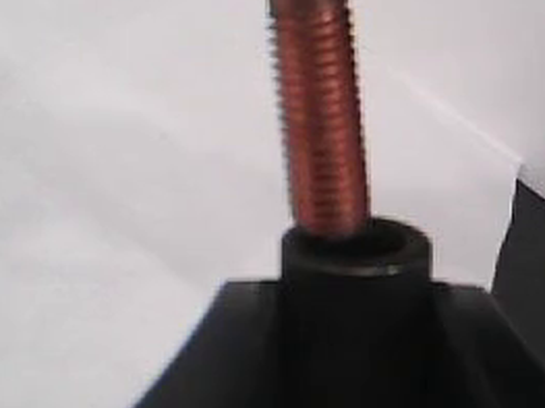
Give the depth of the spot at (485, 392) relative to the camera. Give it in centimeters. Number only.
9.1

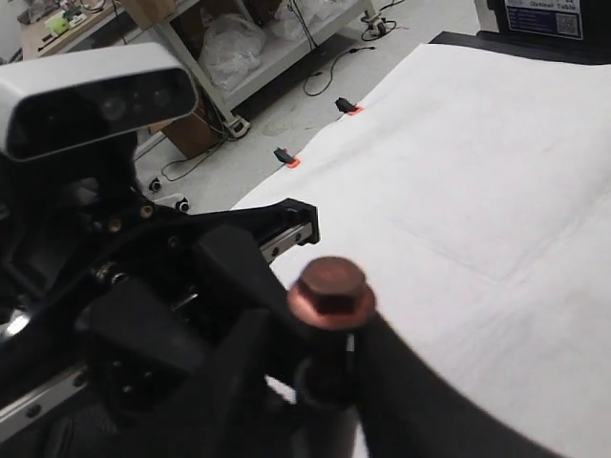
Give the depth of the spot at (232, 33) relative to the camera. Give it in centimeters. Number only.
233.0

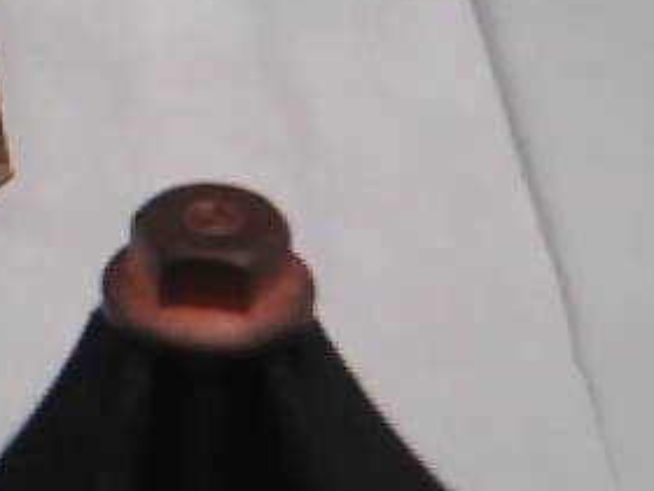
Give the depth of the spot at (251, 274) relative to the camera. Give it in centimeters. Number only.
10.4

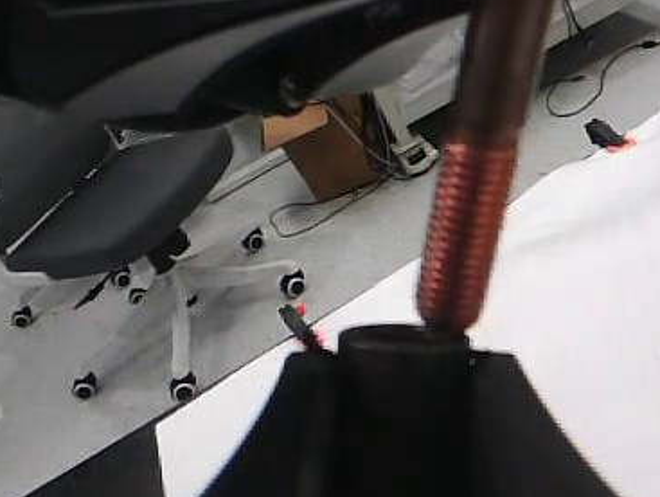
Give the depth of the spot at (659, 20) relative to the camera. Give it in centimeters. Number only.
251.9

